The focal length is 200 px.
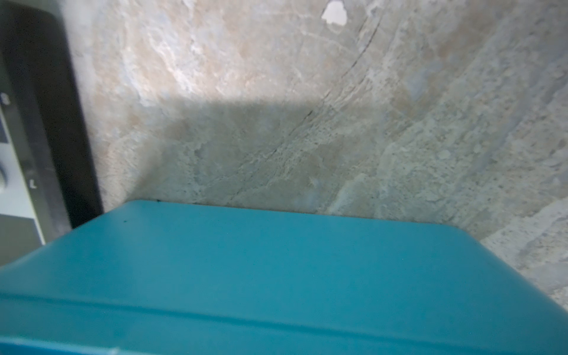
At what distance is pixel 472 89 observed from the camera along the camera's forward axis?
0.07m

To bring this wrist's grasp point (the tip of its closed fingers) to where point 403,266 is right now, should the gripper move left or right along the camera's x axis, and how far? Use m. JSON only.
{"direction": "right", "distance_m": 0.036}

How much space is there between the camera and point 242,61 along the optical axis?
0.08m

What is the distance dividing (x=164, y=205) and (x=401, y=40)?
0.12m

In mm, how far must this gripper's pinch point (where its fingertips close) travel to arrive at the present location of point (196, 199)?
60

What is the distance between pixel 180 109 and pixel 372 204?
0.09m

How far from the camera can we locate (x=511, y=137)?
0.08 metres

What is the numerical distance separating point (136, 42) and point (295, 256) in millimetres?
99

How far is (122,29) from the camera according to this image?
7.9cm

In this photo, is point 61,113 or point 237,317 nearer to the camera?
point 237,317

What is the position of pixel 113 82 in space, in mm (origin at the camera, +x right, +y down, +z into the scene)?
(-76, -37, 84)

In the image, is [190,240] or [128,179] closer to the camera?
[190,240]

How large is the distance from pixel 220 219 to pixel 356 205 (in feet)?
0.20

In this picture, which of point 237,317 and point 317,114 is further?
point 317,114

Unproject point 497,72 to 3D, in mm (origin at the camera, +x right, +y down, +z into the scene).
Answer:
(73, -34, 71)

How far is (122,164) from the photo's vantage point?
95mm

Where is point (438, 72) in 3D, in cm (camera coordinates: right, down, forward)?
(5.3, -3.5, 7.3)

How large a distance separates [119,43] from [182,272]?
0.09 metres

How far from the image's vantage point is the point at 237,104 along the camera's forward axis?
0.08 m

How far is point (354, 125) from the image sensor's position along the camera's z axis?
0.08 meters

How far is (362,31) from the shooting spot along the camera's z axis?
0.235ft

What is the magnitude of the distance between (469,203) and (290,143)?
3.13 inches

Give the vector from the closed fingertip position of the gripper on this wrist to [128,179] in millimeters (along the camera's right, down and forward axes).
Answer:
(-78, -48, 2)

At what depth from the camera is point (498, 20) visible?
2.64 inches

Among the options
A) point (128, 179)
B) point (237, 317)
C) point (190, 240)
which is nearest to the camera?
point (237, 317)

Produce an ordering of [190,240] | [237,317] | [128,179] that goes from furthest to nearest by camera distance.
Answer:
1. [128,179]
2. [190,240]
3. [237,317]
